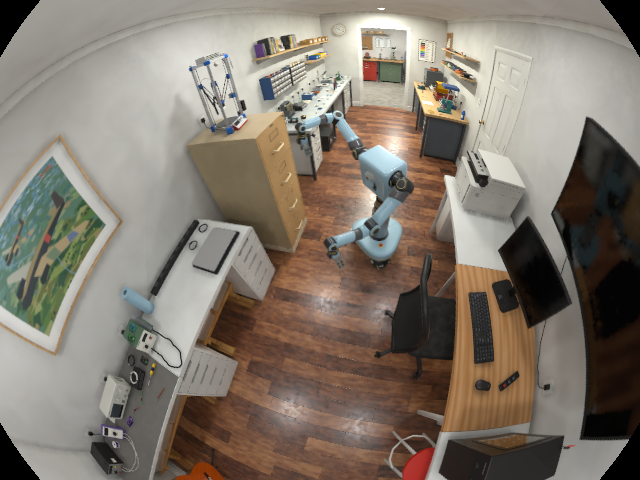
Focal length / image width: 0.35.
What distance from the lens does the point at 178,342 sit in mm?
1125

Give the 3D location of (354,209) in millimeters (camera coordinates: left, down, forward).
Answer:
(-416, -368, 2641)

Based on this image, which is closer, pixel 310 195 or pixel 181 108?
pixel 181 108

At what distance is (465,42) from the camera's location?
1.935 metres

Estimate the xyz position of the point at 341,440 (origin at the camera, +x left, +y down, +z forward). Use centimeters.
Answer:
(-16.8, 156.4, 122.8)

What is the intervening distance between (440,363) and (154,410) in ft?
7.164

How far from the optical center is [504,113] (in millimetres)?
1436

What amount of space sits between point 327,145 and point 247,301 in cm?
267.3

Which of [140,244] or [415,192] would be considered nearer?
[140,244]

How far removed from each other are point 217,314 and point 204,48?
2.326m

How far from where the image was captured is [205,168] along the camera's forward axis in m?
1.633

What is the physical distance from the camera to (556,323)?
691 millimetres

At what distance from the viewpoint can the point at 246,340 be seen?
5.973ft

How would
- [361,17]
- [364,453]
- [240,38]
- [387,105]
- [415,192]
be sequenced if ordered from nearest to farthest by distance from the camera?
[364,453], [240,38], [415,192], [361,17], [387,105]

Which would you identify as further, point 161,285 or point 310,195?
point 310,195

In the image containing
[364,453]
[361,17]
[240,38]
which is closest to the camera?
[364,453]

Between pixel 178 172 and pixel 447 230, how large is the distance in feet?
8.501

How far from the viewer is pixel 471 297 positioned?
1.091 metres

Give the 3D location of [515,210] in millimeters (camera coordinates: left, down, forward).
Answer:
(-1673, -252, 1369)

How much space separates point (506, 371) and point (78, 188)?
2.637 metres

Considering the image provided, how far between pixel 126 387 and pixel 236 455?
106.6 cm

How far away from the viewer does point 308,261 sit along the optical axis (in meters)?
2.271

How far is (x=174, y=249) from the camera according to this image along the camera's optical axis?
157.7 centimetres
